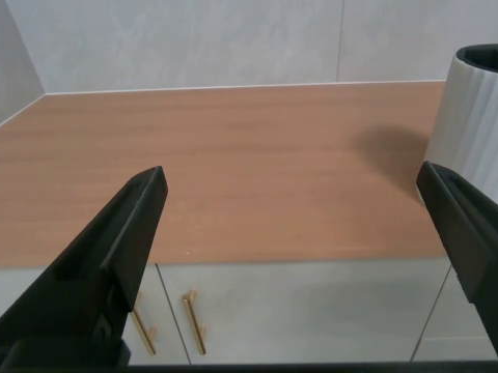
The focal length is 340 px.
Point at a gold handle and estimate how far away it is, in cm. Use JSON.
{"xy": [190, 296], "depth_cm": 46.9}
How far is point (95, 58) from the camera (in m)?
0.852
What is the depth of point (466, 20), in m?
0.837
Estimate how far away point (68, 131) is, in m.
0.717
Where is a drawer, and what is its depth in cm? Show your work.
Location: (326, 311)
Edges: (175, 316), (431, 309)
Span in pixels = √((431 - 175)² + (316 - 309)²) = 256 px
Real span ≈ 39.8 cm
Distance from the camera = focal length × real span / span in pixels = 340 × 39.8 / 256 = 52.9 cm
